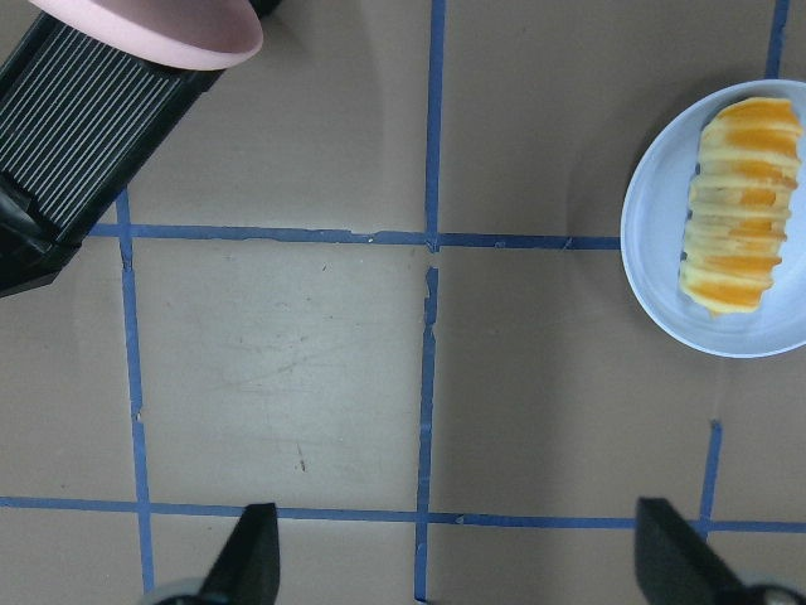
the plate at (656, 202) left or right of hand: Right.
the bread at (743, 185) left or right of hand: Right.
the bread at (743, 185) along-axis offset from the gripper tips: 24.8 cm.
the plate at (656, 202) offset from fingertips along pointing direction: 29.0 cm.
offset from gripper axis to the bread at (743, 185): Right: 21.3 cm, up: 11.0 cm.
